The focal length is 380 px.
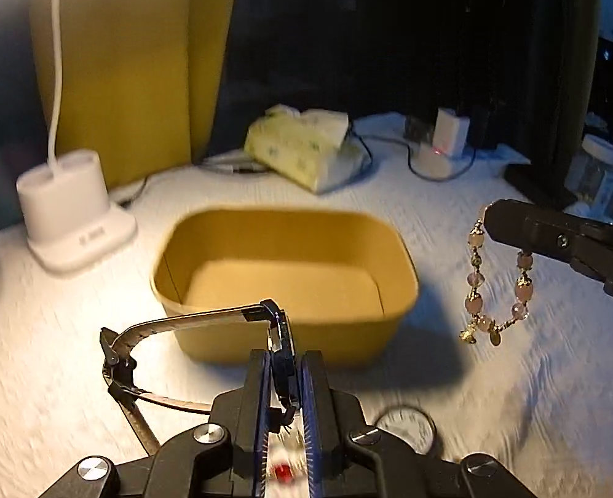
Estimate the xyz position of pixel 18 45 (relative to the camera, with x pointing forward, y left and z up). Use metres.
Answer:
(0.256, 0.283, 0.209)

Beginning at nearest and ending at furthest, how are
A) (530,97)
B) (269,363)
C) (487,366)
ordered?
(269,363), (487,366), (530,97)

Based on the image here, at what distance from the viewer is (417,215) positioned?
40.5 centimetres

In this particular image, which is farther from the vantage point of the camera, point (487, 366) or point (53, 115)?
point (53, 115)

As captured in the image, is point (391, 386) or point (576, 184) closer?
point (391, 386)

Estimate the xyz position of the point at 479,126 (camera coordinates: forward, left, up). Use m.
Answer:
(0.496, -0.255, 0.180)

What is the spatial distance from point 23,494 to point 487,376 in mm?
308

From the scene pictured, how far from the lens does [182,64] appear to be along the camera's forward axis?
36.8 cm

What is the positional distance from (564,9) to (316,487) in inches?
43.98

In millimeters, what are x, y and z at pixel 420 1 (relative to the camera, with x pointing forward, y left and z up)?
(694, -263, 556)

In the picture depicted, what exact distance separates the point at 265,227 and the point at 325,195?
0.479ft

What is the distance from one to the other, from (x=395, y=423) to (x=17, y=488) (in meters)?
0.230

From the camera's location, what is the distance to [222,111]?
1.595 ft

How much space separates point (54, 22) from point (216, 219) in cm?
20.8

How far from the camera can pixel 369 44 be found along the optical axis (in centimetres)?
62.4

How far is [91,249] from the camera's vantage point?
11.88 inches

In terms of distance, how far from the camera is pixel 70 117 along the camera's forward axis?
1.068 ft

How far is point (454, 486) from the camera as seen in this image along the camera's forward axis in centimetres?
6.5

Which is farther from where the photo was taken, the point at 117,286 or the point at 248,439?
the point at 117,286

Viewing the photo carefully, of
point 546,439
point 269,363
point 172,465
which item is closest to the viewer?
point 172,465

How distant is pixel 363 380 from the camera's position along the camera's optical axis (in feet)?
0.766

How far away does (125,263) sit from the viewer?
1.003 feet

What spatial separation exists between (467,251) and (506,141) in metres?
0.319
